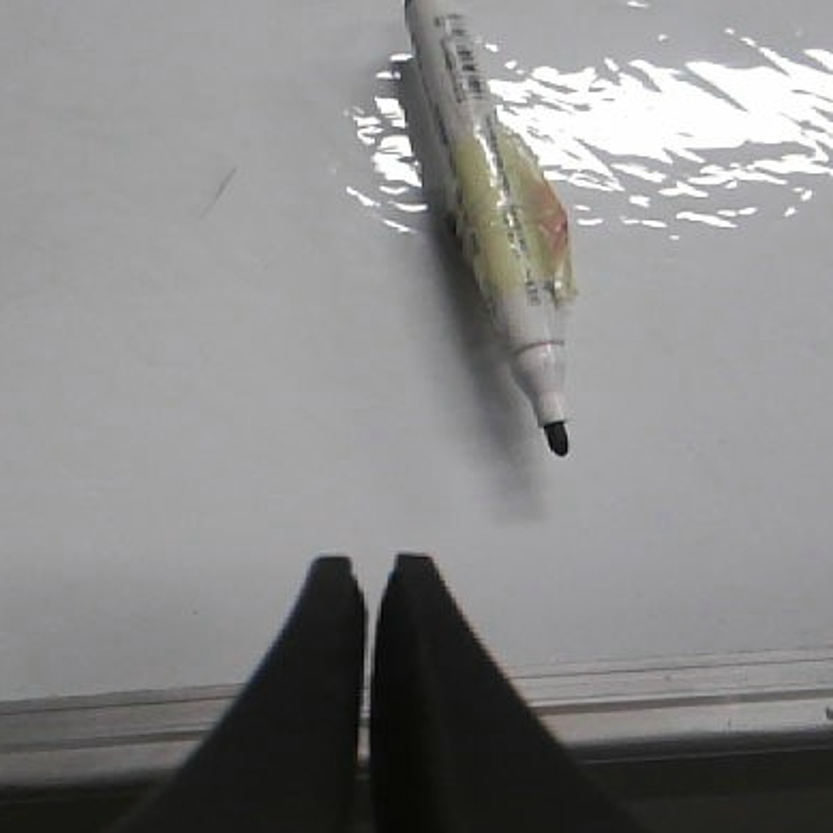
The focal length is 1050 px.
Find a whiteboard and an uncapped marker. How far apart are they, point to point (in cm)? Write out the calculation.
Whiteboard: pixel (9, 332), depth ≈ 26.6 cm
Uncapped marker: pixel (495, 215), depth ≈ 25.3 cm
Difference across the image ≈ 12.4 cm
Depth difference = 26.6 - 25.3 = 1.3 cm
Distance = √(difference across the image² + depth difference²) = √(12.4² + 1.3²) = 12.5 cm
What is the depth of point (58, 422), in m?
0.259
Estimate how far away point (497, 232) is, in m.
0.251
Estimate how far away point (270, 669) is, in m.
0.087
